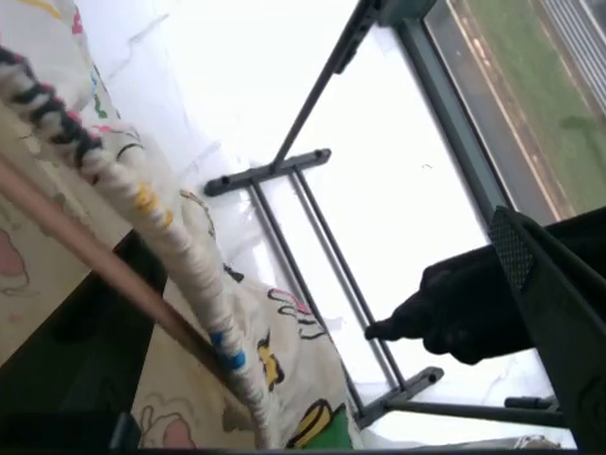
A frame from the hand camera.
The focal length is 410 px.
- Straight-line distance, point (471,37) to point (167,38)?
(1) 0.99 m (2) 0.53 m
- 1
- Tell me how far into the scene point (471,140) sits, measured from the camera.
(1) 0.76 m (2) 1.44 m
- 2
- Which one is farther, camera-wise: point (471,37) or point (280,264)?
(1) point (280,264) (2) point (471,37)
- 2
- How far off is point (498,161) from whoever took this picture?
(1) 0.16 m (2) 0.33 m (3) 0.68 m (4) 1.40 m
- 4
- Does point (167,38) sit beyond the 2.3 m mark from the camera?
(1) Yes (2) No
- 2
- Relative to the camera, is point (466,185) nearer than point (195,27)?
(1) Yes (2) No
- 2
